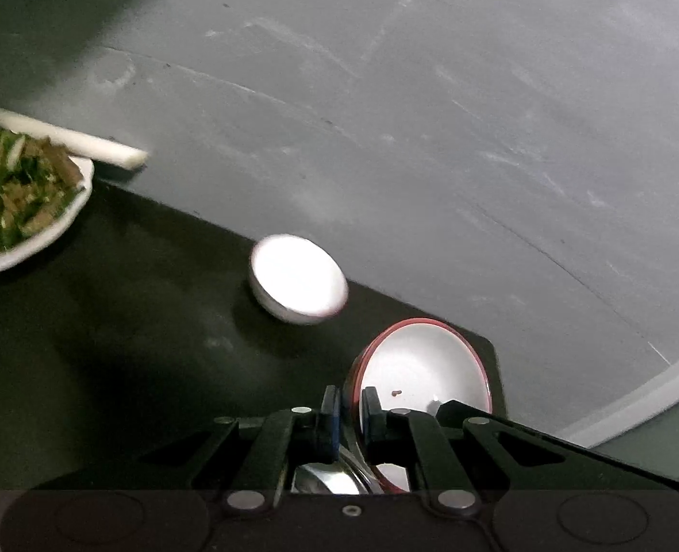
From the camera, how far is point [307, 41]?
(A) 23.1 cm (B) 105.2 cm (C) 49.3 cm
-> A
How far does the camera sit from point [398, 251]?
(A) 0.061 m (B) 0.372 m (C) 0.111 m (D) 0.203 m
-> B
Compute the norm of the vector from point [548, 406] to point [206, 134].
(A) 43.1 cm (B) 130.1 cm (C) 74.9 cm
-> C
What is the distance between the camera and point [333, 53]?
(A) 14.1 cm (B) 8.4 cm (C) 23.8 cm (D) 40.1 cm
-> C
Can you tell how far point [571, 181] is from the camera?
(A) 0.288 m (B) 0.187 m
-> A
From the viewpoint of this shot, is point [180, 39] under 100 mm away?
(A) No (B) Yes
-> A
